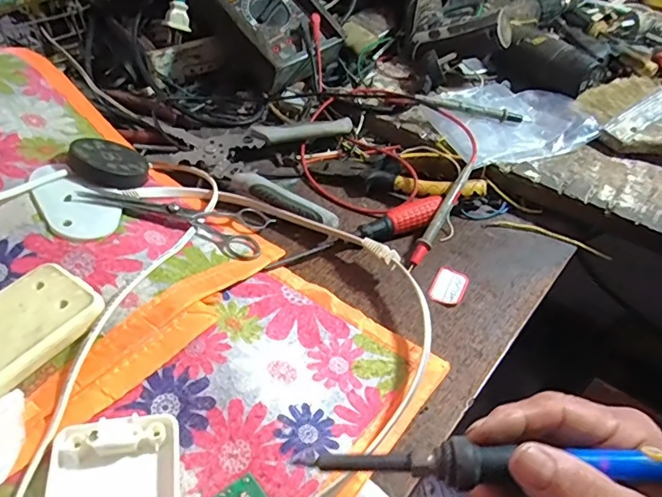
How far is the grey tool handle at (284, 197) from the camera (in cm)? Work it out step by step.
Opposite edges: (232, 176), (339, 219)
True size across the view: about 9.7 cm
Size in pixels = sqrt((339 - 232)^2 + (219 - 176)^2) = 115 px
Focal length: about 500 px
Distance from the camera = focal length * true size / size in pixels = 500 * 9.7 / 115 = 42.2 cm
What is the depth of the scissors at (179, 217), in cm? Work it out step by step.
Opposite edges: (63, 200), (251, 224)
True size across the view: about 14.5 cm
Size in pixels = sqrt((251 - 63)^2 + (224 - 200)^2) = 190 px
Distance from the camera = focal length * true size / size in pixels = 500 * 14.5 / 190 = 38.2 cm
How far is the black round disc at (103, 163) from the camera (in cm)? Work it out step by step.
Opposite edges: (67, 155), (148, 173)
True size across the view: about 6.5 cm
Size in pixels = sqrt((148 - 67)^2 + (173 - 155)^2) = 83 px
Distance from the camera = focal length * true size / size in pixels = 500 * 6.5 / 83 = 39.2 cm
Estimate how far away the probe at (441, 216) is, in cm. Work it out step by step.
Opposite edges: (473, 165), (408, 269)
True size across the view: about 10.3 cm
Size in pixels = sqrt((473 - 408)^2 + (269 - 165)^2) = 123 px
Distance from the camera = focal length * true size / size in pixels = 500 * 10.3 / 123 = 41.9 cm
